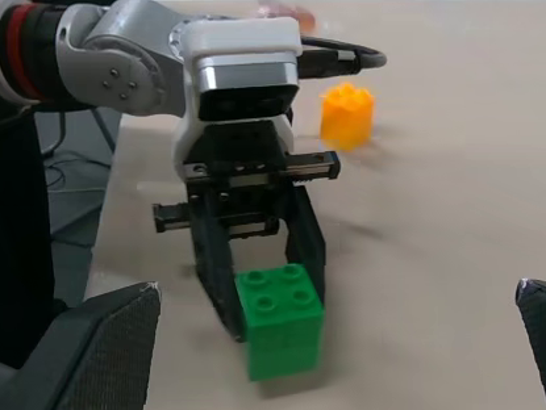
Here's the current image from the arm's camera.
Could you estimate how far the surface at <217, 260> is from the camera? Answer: It's about 9.3 in away.
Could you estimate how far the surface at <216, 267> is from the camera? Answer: It's about 9.1 in away.
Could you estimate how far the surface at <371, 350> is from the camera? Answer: It's about 9.8 in away.
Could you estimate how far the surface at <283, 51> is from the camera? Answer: It's about 8.4 in away.
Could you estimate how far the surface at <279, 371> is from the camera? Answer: It's about 9.0 in away.
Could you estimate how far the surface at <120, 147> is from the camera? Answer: It's about 16.0 in away.
